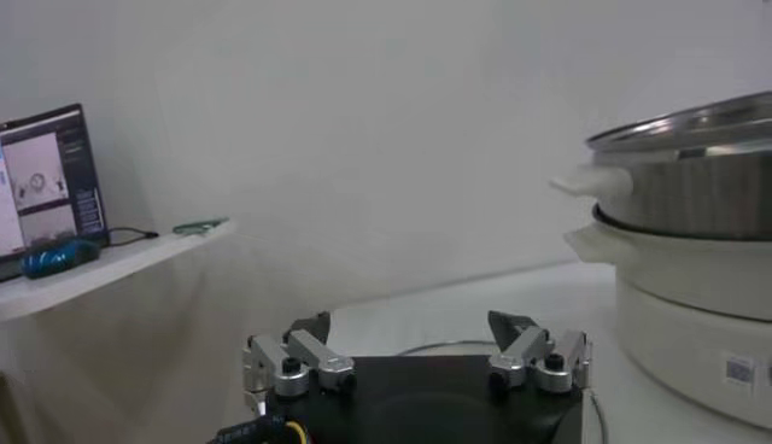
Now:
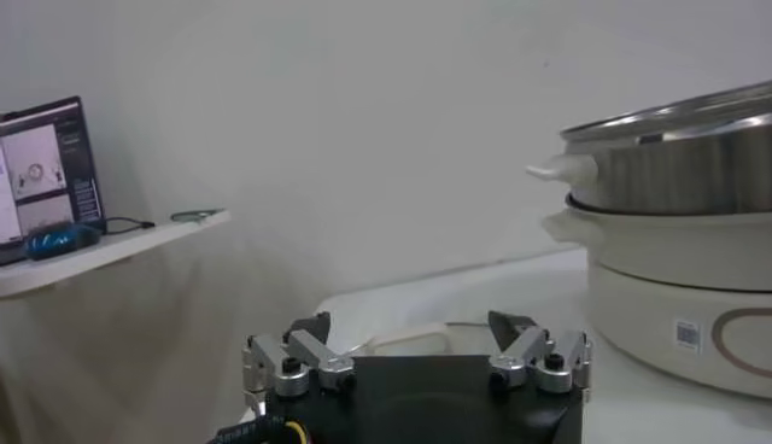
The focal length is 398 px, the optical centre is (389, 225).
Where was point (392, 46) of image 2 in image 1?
[402, 46]
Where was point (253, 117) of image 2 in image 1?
[258, 122]
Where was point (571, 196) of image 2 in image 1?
[598, 208]
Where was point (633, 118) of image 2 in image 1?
[669, 124]
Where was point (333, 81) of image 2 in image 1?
[340, 84]
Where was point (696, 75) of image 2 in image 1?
[725, 72]
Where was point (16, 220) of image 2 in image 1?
[19, 230]
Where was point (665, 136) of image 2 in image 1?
[708, 151]
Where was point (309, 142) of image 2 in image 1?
[316, 148]
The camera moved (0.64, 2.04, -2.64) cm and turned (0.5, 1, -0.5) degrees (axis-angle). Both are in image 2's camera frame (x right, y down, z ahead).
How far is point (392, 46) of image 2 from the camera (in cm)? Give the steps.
Match in image 1: (402, 46)
Lens distortion: small
With the camera's turn undone = (402, 46) rotated by (-0.5, -1, 0.5) degrees = (397, 50)
Shift in x = 397 - 392 = 5 px, too small to triangulate
Estimated depth ≈ 68.2 cm
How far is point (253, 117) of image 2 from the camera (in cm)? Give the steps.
Match in image 1: (258, 122)
Lens distortion: small
With the camera's turn undone = (258, 122) rotated by (-0.5, -1, 0.5) degrees = (251, 124)
Shift in y = 124 - 117 = 7 px, too small to triangulate
Estimated depth ≈ 73.5 cm
